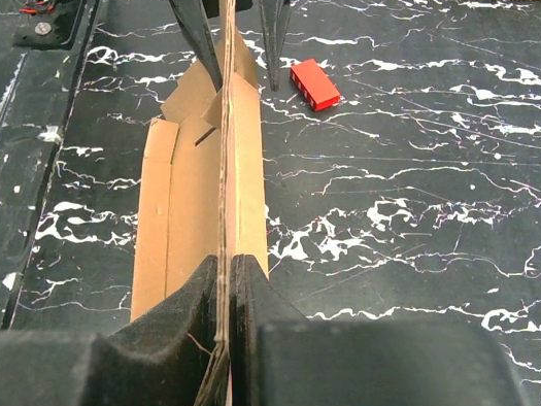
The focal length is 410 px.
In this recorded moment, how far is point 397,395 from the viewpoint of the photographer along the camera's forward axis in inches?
1.56

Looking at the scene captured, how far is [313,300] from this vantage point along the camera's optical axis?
34.4 cm

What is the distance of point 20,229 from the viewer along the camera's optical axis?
36.7 centimetres

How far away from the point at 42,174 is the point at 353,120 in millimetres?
324

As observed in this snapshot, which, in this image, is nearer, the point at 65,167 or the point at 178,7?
the point at 178,7

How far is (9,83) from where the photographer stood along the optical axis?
44.2 centimetres

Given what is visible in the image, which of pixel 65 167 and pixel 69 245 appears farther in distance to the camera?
pixel 65 167

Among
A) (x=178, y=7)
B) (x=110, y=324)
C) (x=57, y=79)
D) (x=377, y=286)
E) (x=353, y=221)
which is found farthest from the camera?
(x=57, y=79)

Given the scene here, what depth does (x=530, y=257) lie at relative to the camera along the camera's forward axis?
37.0 cm

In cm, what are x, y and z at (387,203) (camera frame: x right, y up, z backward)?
(11.1, -0.1, -39.0)

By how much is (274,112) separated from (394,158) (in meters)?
0.13

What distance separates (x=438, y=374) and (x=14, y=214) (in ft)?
1.39

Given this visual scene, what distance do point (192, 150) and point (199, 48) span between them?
0.10 meters

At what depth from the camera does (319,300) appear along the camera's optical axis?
13.57 inches

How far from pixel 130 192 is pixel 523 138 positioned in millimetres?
402

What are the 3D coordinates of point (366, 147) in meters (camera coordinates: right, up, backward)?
(0.096, 0.055, -0.418)

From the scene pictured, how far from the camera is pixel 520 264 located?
366 mm

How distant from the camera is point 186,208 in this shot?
344 mm

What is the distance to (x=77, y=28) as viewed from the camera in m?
0.48

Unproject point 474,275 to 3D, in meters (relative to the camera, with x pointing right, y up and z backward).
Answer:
(0.179, -0.064, -0.360)

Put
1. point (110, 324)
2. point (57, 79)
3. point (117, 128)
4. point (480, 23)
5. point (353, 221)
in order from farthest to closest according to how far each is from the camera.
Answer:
point (480, 23), point (57, 79), point (117, 128), point (353, 221), point (110, 324)

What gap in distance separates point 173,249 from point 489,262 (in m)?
0.28

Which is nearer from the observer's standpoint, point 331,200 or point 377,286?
point 377,286
